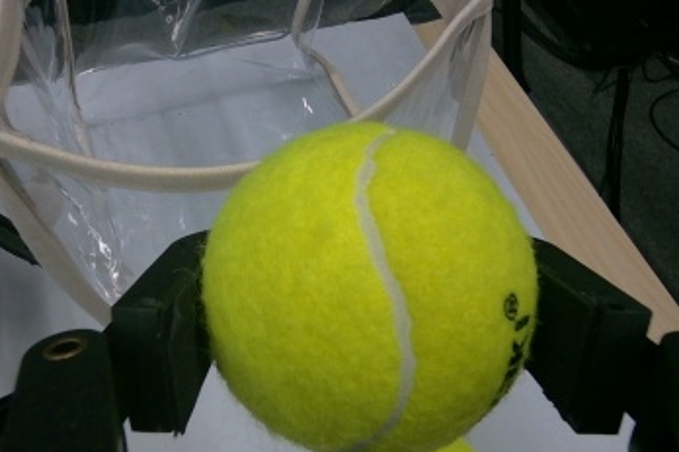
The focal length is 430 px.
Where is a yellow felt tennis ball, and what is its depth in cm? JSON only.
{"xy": [371, 267], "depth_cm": 6.3}
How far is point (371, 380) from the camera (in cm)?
6.2
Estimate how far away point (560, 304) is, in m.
0.076
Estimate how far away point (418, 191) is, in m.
0.068
